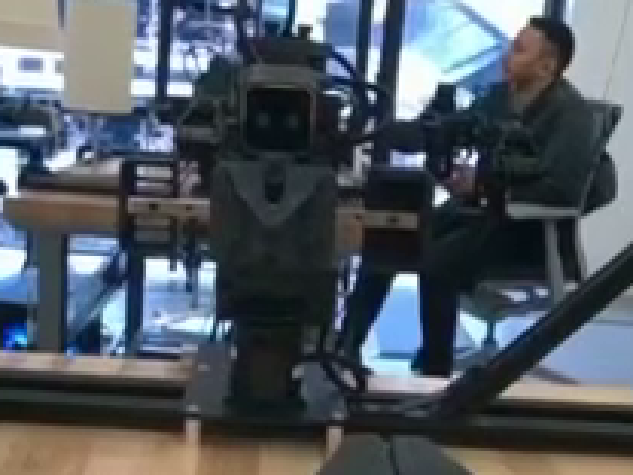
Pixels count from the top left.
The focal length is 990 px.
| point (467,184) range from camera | 287 centimetres |
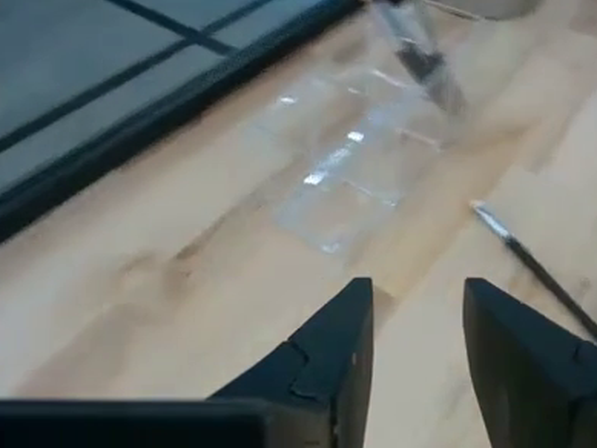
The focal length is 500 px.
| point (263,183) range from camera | 36 centimetres |
